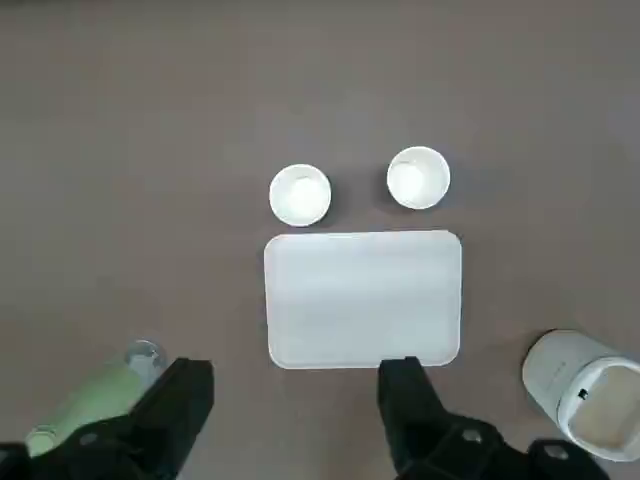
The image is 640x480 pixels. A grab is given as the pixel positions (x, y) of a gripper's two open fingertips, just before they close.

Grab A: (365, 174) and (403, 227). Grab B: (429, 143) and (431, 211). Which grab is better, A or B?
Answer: B

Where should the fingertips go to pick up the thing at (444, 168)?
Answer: [[408, 144], [419, 212]]

